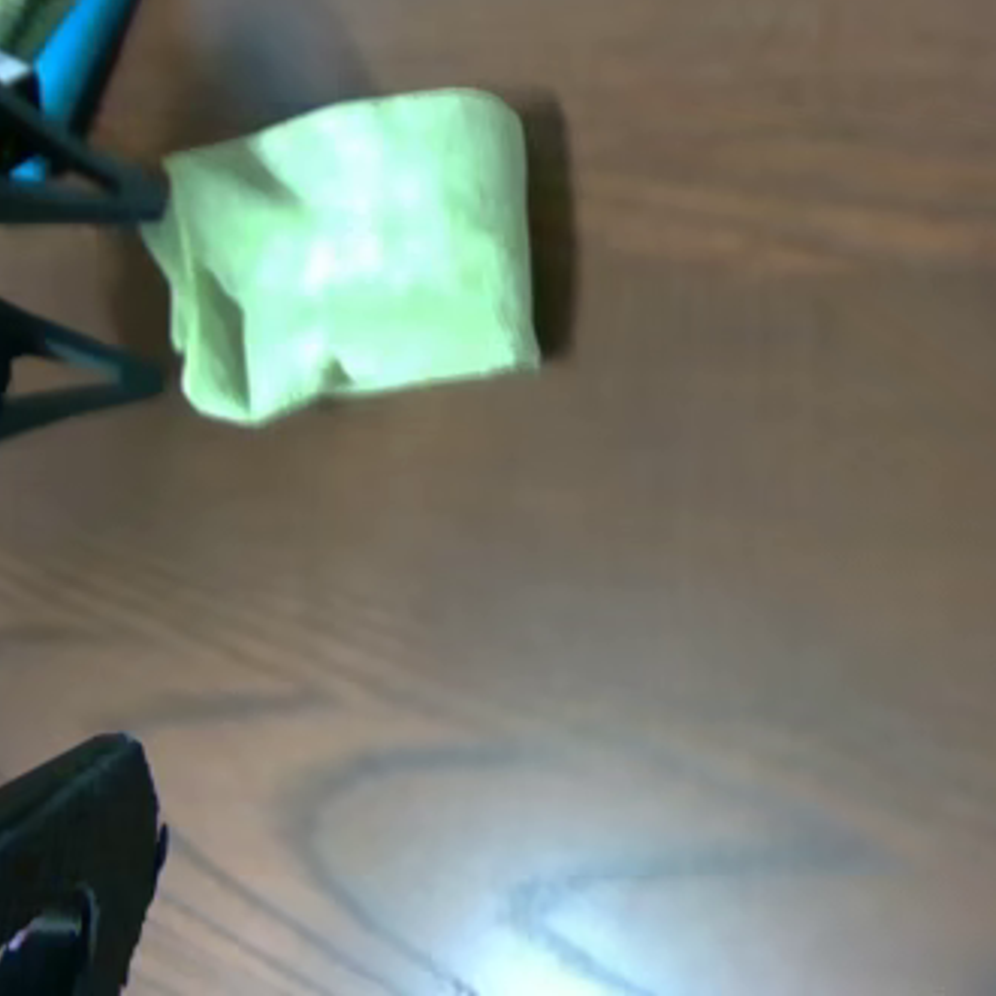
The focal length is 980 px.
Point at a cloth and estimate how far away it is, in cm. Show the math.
Location: (339, 242)
Edge pixels: (317, 113), (375, 390)
Size in pixels = √((375 − 317)² + (390 − 113)²) = 283 px
Actual size ≈ 10.7 cm
Distance = focal length × actual size ÷ size in pixels = 980 × 10.7 ÷ 283 = 37.1 cm
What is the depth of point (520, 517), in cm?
35.2
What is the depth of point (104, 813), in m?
0.086
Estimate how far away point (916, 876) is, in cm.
27.3
